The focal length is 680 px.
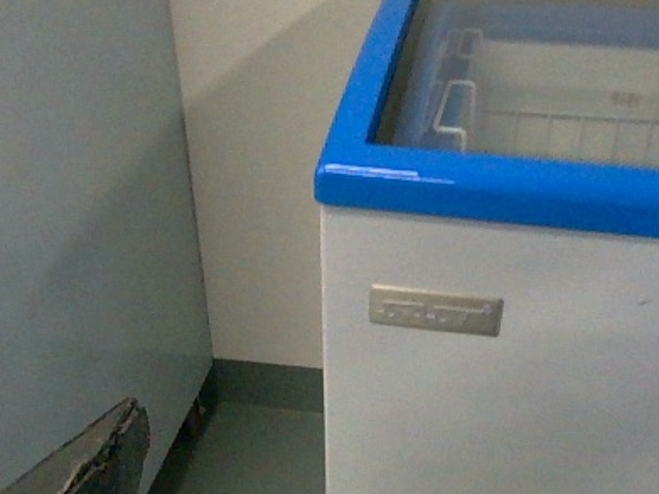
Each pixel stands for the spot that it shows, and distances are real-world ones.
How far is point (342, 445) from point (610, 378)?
0.169 meters

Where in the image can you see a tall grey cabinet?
(2, 176)

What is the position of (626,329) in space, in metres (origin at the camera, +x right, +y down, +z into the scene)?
(0.153, 0.042, 0.338)

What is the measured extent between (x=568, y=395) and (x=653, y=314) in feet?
0.222

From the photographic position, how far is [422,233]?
33.9 cm

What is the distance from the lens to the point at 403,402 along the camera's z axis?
39.5cm

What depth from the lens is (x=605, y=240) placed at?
1.040ft

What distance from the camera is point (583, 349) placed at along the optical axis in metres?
0.350

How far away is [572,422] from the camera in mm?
375

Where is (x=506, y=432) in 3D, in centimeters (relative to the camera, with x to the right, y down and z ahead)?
(10.5, 11.0, 39.0)

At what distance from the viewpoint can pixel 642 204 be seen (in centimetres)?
30.2

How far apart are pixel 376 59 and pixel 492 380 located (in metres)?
0.209

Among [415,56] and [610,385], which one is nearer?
[610,385]

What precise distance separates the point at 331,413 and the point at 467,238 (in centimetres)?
14.8

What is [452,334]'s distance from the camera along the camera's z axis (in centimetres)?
36.4

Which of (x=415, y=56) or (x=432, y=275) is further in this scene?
(x=415, y=56)

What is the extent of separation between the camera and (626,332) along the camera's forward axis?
0.339 meters
